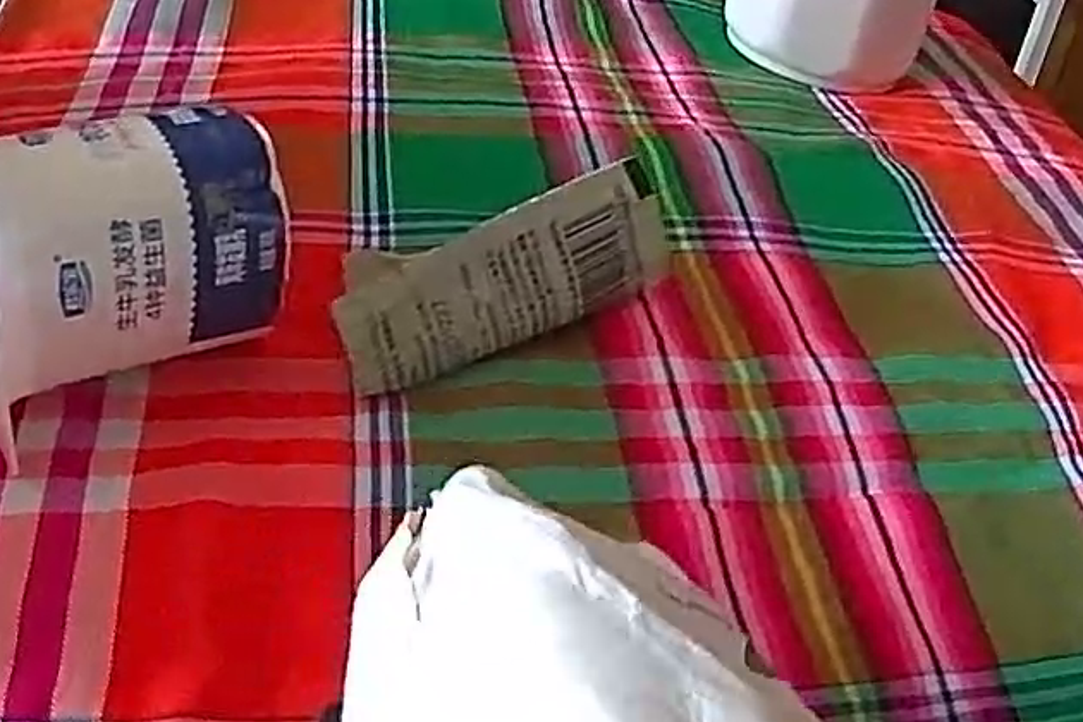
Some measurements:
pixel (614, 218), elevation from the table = 2.2 cm.
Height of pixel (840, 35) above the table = 1.9 cm.
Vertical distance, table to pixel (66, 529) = 0.0 cm.
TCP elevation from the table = 2.7 cm.
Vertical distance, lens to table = 14.6 cm.
